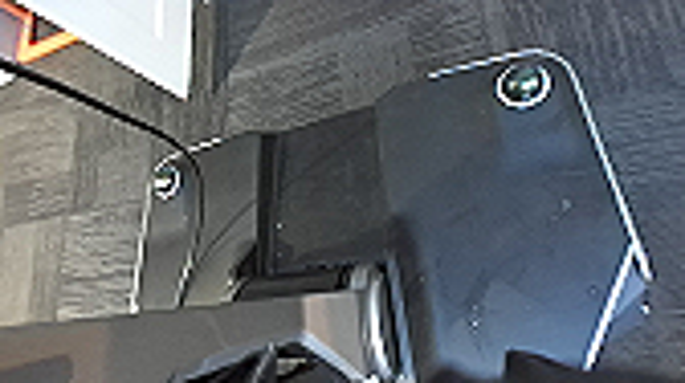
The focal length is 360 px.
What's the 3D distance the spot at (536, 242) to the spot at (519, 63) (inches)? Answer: 8 in
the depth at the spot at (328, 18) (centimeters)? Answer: 85 cm
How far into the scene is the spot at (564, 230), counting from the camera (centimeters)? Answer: 36 cm
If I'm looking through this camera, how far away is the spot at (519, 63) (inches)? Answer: 17 in
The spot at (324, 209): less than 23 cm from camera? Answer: no
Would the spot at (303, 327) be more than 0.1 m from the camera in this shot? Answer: yes
